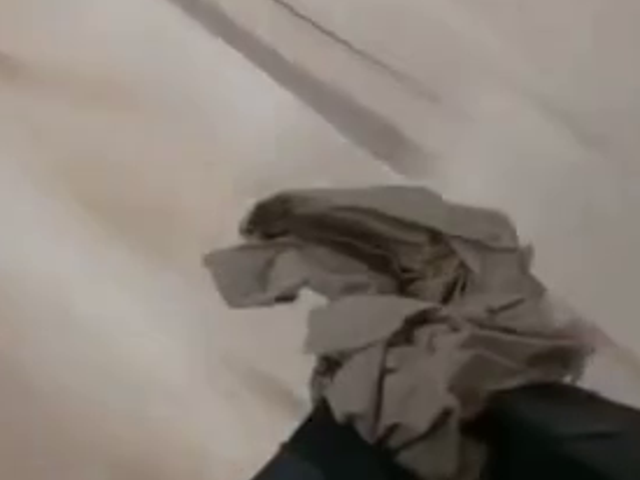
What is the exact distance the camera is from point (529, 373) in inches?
3.57

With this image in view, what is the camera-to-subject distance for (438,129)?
7.82 inches

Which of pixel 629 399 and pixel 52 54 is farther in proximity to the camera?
pixel 52 54

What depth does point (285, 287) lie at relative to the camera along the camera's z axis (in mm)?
108

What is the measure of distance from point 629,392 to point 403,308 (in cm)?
11.7

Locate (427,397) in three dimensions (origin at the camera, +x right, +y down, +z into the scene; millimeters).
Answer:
(12, 18, 85)

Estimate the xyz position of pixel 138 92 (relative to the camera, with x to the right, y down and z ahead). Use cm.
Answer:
(-5.5, -4.5, 23.0)

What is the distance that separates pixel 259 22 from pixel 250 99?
22 millimetres

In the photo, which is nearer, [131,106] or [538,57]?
[538,57]

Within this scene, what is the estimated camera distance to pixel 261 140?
21.6 centimetres

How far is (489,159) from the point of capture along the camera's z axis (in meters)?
0.19

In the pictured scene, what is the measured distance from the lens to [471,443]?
0.08 m

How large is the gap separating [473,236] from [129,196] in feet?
0.51

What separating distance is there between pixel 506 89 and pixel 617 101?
0.089 feet

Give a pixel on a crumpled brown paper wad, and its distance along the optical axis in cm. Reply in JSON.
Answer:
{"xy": [399, 301], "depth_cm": 9.4}

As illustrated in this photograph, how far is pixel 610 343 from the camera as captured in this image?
18.6 centimetres

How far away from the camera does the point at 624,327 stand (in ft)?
0.61

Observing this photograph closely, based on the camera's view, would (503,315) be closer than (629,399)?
Yes
